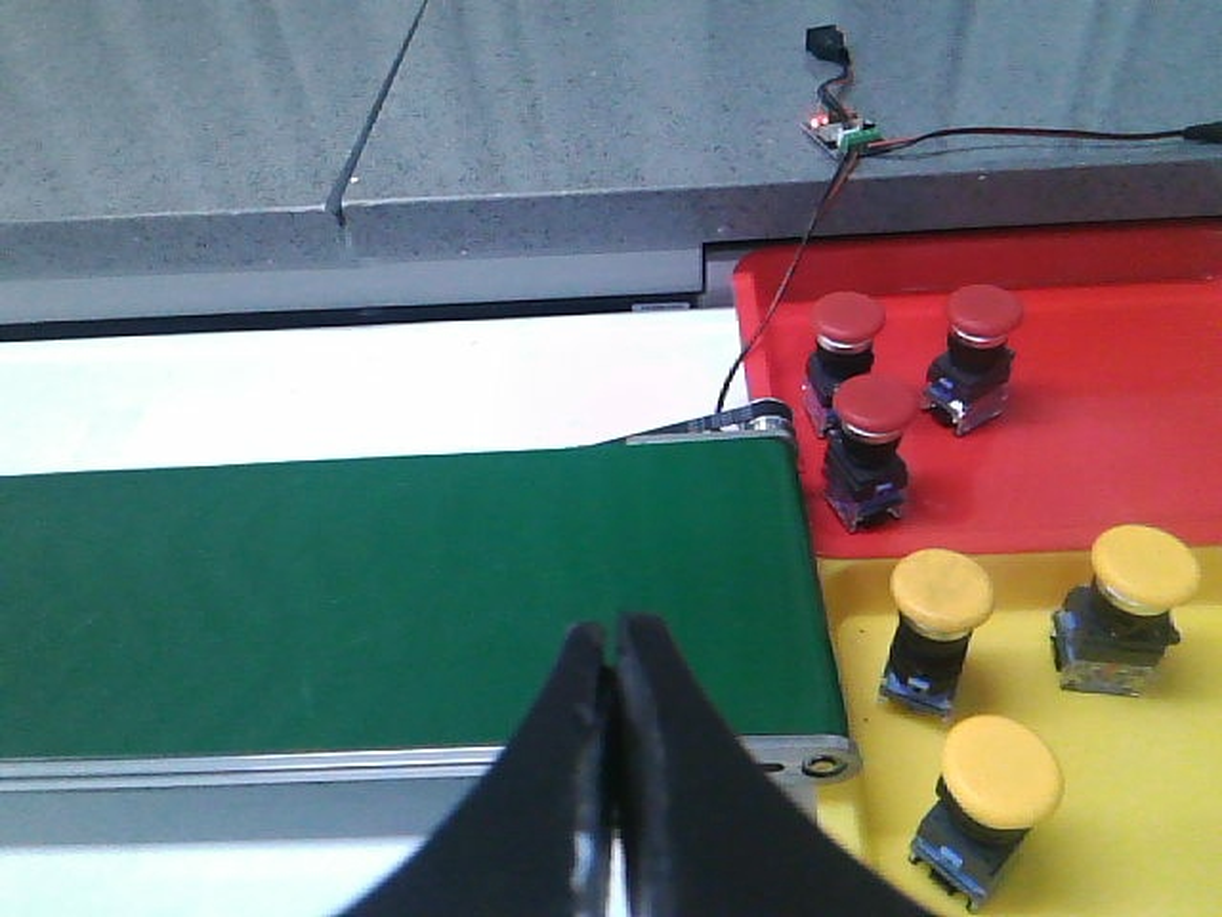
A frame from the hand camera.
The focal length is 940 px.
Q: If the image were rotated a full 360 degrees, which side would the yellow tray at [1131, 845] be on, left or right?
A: right
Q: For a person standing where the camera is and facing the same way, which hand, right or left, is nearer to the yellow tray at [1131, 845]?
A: right
